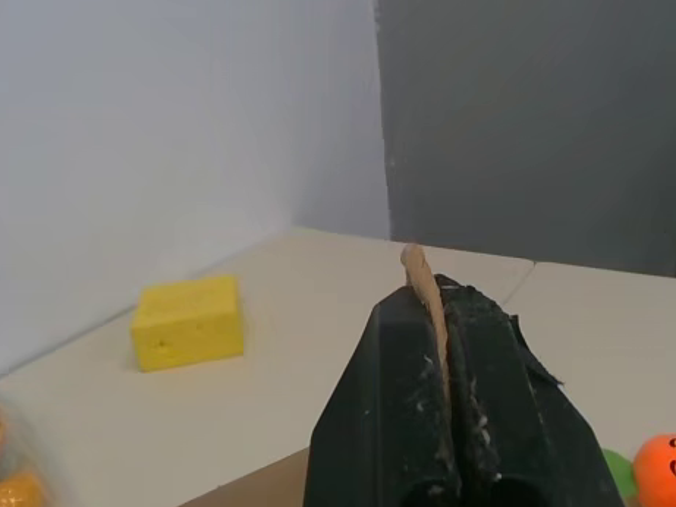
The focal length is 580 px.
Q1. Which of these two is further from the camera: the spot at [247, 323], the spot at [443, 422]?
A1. spot at [247, 323]

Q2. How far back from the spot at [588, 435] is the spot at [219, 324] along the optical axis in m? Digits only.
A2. 0.496

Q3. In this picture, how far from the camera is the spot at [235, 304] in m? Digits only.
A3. 0.574

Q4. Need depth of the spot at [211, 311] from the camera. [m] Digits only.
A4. 0.559

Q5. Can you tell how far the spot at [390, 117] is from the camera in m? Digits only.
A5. 1.028

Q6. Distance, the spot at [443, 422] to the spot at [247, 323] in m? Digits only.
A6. 0.577

